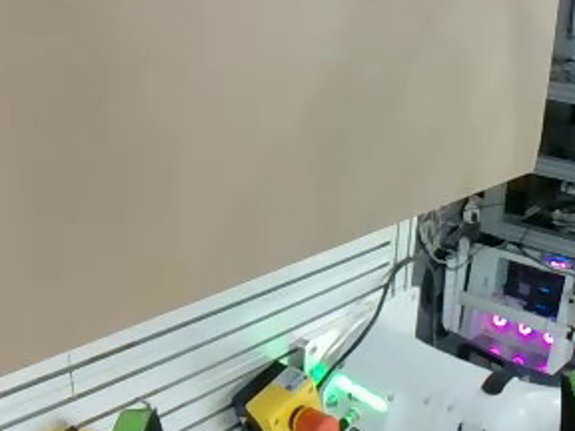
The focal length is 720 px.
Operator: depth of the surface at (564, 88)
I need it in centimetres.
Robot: Around 234.6 cm
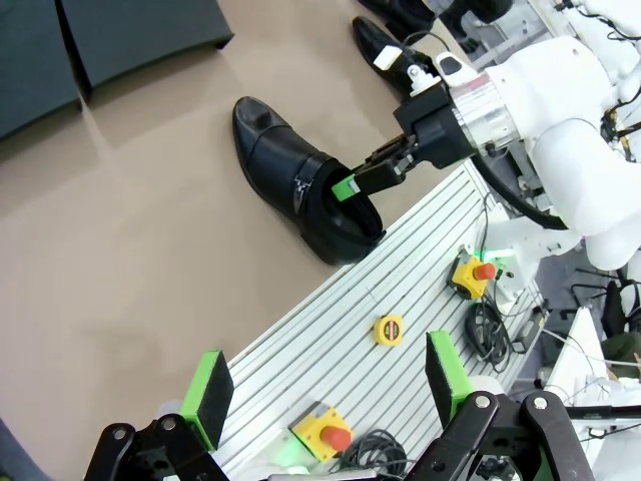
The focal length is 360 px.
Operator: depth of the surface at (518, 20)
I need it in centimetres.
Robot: Around 283.0 cm
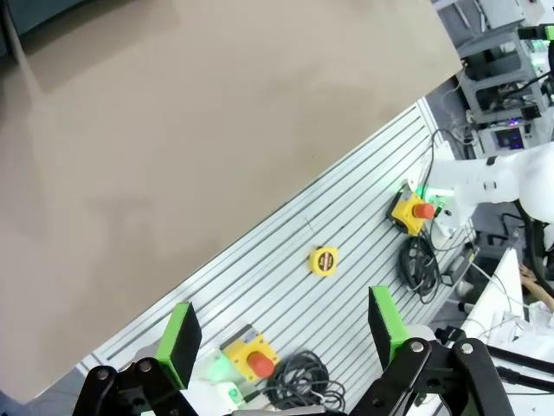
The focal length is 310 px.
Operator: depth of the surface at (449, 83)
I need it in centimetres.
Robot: Around 214.0 cm
